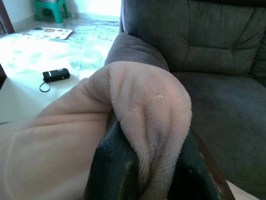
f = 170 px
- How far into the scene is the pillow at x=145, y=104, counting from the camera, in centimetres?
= 6.1
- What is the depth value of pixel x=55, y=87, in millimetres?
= 813
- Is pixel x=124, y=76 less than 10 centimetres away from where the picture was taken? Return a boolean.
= True
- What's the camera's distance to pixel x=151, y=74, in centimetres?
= 7.3
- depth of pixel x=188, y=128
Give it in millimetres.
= 61
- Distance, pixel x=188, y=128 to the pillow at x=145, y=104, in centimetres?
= 1.8
